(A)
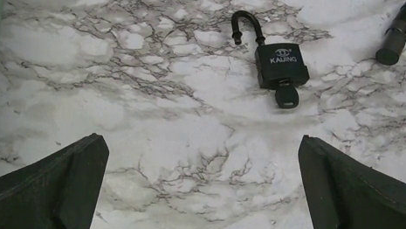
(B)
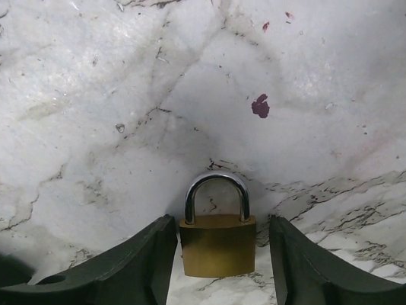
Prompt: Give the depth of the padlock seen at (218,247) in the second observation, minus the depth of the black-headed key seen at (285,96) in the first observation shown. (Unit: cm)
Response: -24

